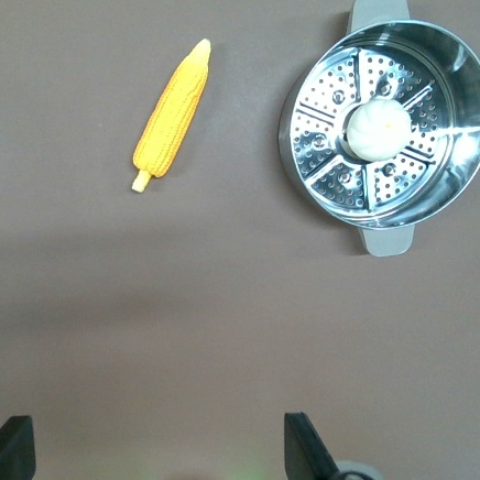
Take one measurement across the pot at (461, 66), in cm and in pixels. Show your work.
Real span ≈ 24.6 cm
Edge pixels: (311, 69), (467, 184)
Span in the image = √((467 - 311)² + (184 - 69)²) = 194 px
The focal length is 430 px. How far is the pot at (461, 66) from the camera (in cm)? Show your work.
Distance from the camera = focal length · real span / span in the image = 430 · 24.6 / 194 = 54.5 cm
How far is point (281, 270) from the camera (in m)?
0.624
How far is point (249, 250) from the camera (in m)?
0.617
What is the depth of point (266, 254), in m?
0.619
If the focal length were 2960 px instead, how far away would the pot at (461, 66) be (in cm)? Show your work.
Distance from the camera = focal length · real span / span in the image = 2960 · 24.6 / 194 = 375.3 cm
